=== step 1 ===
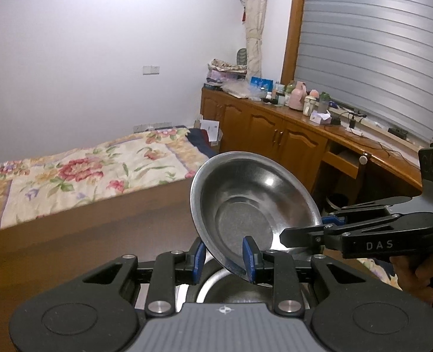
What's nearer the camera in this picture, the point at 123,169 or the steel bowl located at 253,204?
The steel bowl located at 253,204.
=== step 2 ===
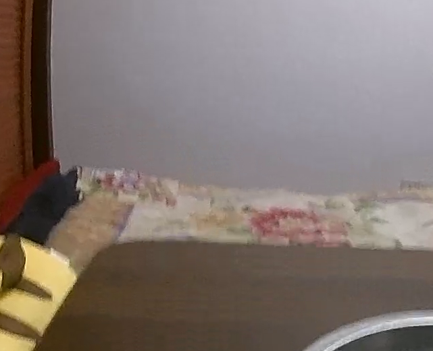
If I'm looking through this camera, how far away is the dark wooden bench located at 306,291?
41 cm.
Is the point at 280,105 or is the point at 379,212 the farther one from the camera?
The point at 280,105.
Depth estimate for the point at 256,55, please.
215 cm.
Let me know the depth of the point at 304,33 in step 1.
159 cm.
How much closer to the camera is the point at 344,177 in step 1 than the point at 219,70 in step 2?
75 cm.
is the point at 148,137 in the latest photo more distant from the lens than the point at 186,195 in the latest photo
Yes.
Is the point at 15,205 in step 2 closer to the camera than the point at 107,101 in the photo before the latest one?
Yes.
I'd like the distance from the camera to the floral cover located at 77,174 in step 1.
95 cm.
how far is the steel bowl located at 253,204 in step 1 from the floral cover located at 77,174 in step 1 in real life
104 cm.
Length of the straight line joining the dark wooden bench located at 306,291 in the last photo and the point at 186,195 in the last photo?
107 cm.
